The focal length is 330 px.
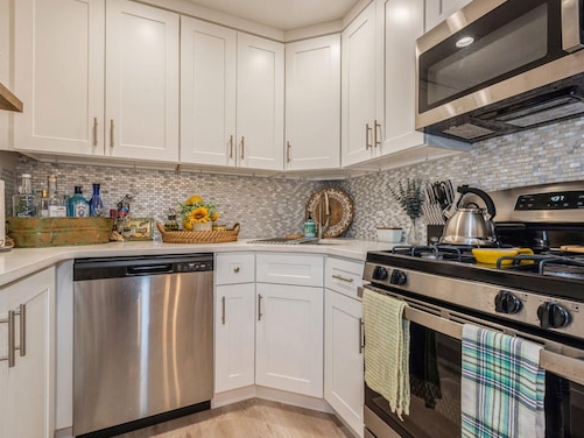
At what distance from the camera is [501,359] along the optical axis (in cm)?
79

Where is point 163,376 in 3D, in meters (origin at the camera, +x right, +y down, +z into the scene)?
(-0.67, 0.83, 1.73)

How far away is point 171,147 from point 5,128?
0.82 meters

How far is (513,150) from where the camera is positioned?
149 cm

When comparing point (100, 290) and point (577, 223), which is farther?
point (100, 290)

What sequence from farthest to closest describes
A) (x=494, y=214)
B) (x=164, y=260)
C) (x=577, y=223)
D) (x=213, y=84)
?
1. (x=213, y=84)
2. (x=164, y=260)
3. (x=494, y=214)
4. (x=577, y=223)

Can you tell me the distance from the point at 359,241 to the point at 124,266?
4.76 feet

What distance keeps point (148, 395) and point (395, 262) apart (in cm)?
143

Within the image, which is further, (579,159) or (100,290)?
(100,290)

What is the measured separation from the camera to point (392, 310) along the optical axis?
1.15 meters

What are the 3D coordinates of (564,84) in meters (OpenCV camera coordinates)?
(0.84, -0.41, 1.03)

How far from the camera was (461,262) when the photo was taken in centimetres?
103

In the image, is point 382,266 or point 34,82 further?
point 34,82

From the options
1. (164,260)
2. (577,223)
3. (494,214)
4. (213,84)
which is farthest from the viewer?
(213,84)

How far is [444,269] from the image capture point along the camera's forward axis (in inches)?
39.6

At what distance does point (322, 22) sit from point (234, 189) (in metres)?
1.33

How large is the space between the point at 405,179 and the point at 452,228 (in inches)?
33.7

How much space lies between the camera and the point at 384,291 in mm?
1261

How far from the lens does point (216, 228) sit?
7.54ft

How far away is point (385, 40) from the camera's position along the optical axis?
73.0 inches

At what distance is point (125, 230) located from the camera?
218cm

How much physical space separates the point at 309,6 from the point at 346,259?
1673mm

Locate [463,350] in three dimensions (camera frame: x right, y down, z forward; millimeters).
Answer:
(461, 353, 886)
